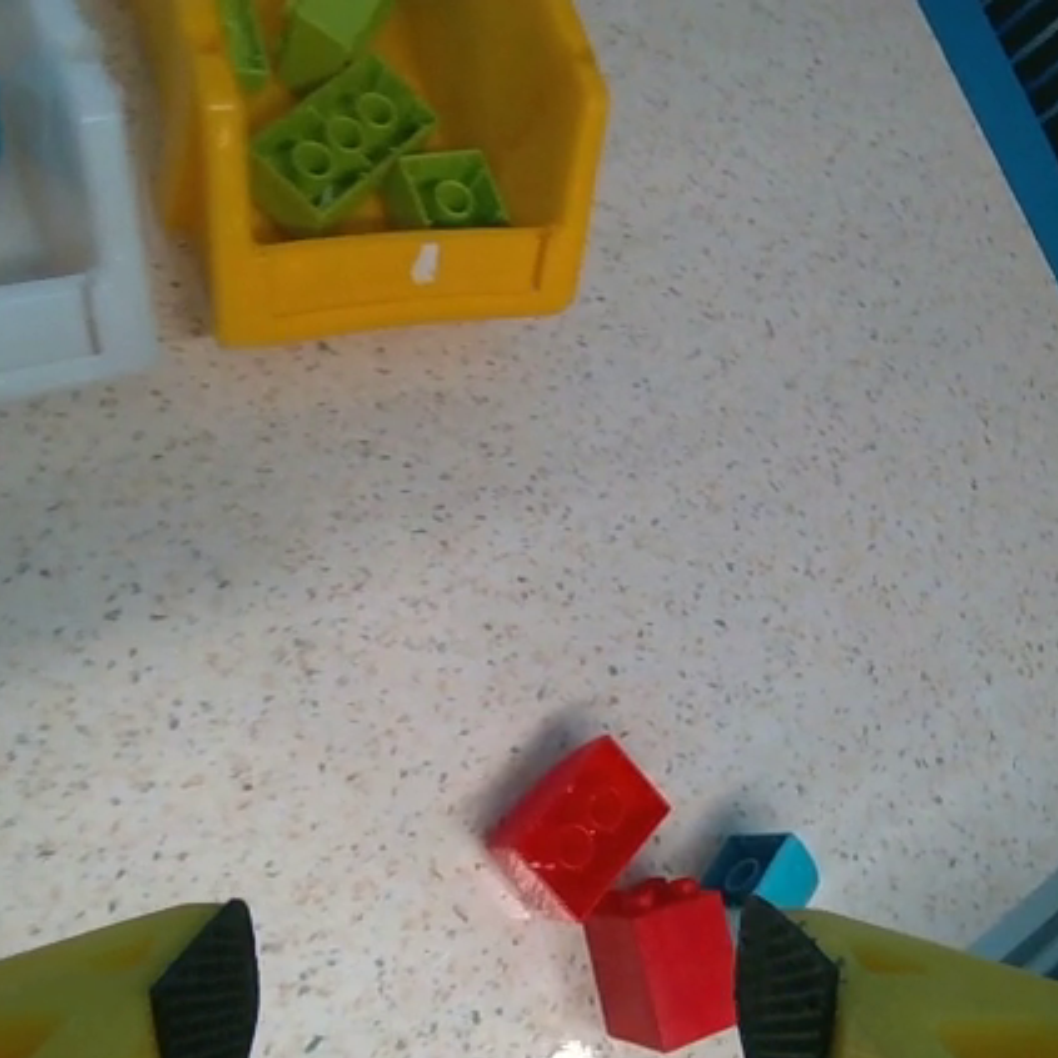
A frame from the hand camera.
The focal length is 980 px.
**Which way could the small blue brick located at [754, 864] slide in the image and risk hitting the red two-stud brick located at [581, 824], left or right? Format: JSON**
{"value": "left"}

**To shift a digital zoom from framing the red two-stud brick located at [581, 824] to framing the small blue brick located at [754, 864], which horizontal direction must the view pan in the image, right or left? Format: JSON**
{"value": "right"}

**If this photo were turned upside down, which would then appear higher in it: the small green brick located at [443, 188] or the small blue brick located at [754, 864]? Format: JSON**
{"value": "the small blue brick"}

